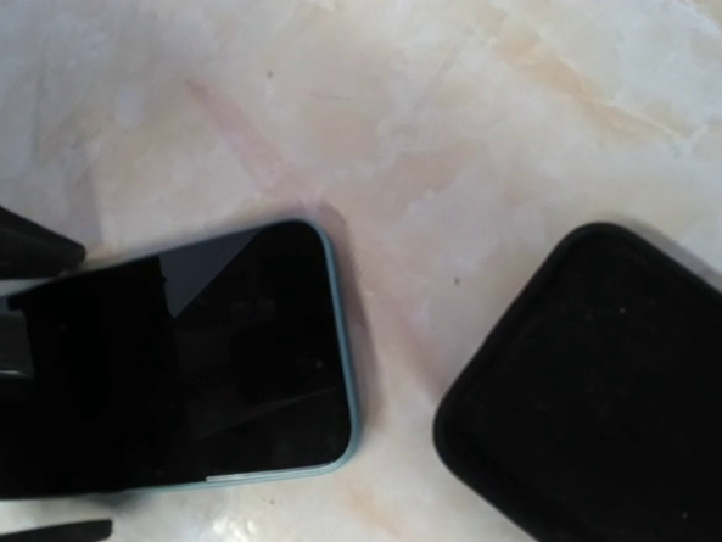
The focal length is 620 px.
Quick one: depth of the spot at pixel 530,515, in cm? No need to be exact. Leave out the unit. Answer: 15
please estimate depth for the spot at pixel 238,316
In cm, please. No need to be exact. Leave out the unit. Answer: 17
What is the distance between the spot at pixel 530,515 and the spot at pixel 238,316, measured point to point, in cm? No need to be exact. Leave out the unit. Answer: 10
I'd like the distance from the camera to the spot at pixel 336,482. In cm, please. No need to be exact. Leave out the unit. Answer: 17
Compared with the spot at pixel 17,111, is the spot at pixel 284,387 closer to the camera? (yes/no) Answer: yes
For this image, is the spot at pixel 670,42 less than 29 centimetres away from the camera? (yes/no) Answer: yes
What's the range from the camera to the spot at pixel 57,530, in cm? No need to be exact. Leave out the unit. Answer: 15
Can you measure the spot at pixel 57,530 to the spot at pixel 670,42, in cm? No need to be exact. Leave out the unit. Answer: 22
